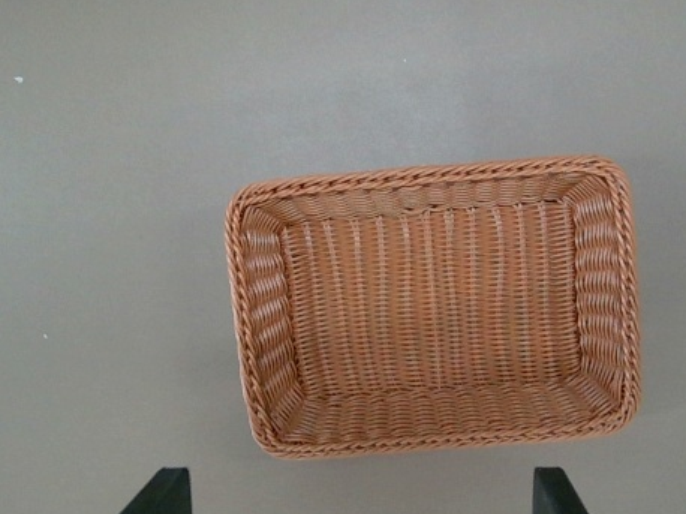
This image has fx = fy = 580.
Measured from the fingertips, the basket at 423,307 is 39cm away.
